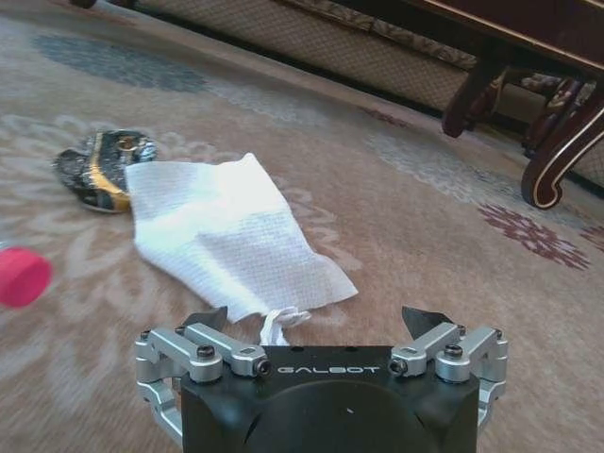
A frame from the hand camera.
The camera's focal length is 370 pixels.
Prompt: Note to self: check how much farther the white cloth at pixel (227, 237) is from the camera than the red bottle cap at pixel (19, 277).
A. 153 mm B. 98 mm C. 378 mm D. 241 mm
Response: B.

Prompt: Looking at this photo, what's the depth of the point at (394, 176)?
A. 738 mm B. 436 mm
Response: A.

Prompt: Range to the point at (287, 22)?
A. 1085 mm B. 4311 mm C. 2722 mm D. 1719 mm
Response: D.

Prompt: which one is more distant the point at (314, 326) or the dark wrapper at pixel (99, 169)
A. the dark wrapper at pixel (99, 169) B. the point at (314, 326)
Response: A.

